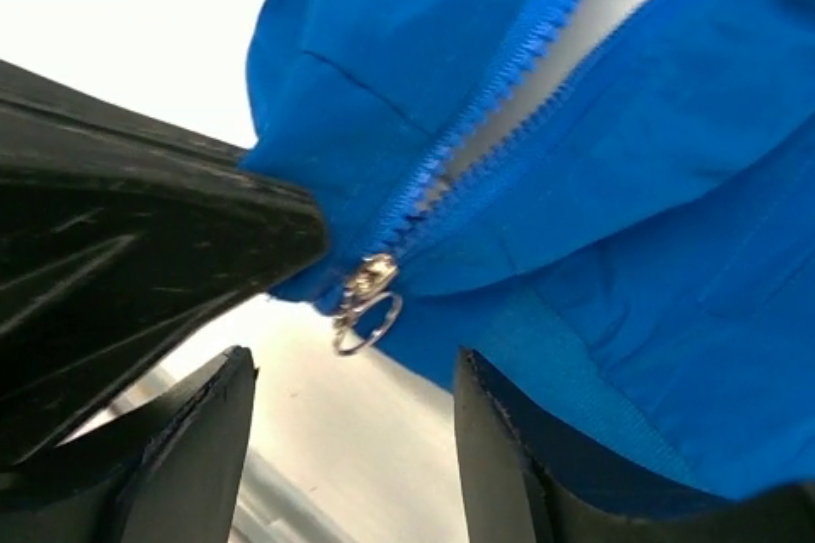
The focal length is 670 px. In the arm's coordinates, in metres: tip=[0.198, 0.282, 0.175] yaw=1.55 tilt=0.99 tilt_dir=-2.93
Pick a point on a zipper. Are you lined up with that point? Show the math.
Zipper: pixel (407, 228)
Going straight down, the gripper lands at: (480, 351)
Error right in the image ≈ 0.012 m, ignoring height (the point only appears left of the landing spot because of the viewpoint)
Error up in the image ≈ 0.030 m
Image right, in the arm's axes = (cos(yaw), sin(yaw)) = (cos(1.55), sin(1.55)) = (0.021, 1.000)
Image up, in the arm's axes = (-sin(yaw), cos(yaw)) = (-1.000, 0.021)
Move = error right × image right + error up × image up = 0.012 × (0.021, 1.000) + 0.030 × (-1.000, 0.021) = (-0.030, 0.013) m
Goal = tip + move = (0.198, 0.282) + (-0.030, 0.013) = (0.168, 0.295) m
Length of the move = √((-0.030)² + 0.013²) = 0.033 m
Lined up (within 0.02 m)? 0.033 ≥ 0.02, so no
